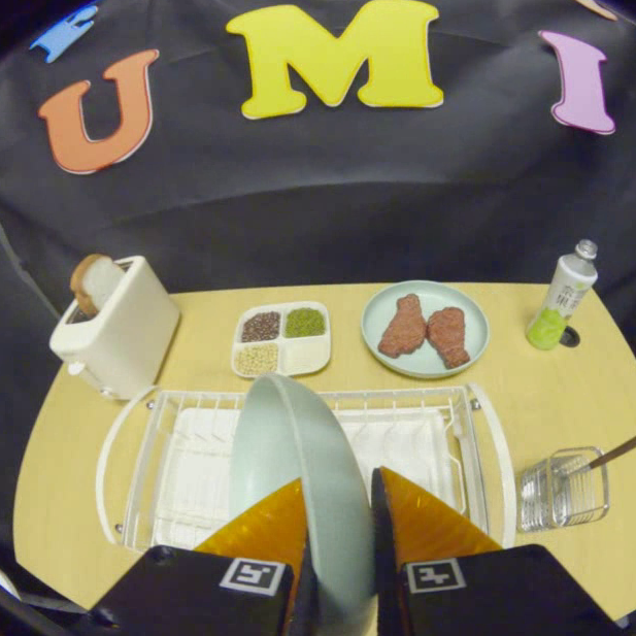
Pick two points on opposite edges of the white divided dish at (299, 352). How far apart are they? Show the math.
True size ≈ 17.1 cm
Edge pixels: (233, 342), (331, 336)
Size in the image = √((331 - 233)² + (342 - 336)²) = 98 px
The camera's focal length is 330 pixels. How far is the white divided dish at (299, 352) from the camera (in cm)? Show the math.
Distance from the camera = focal length × true size / size in the image = 330 × 17.1 / 98 = 57.6 cm
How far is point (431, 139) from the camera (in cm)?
49.3
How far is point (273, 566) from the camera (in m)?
0.07
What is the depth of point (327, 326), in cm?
56.8
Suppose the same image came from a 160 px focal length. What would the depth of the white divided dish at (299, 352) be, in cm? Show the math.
Distance from the camera = focal length × true size / size in the image = 160 × 17.1 / 98 = 27.9 cm
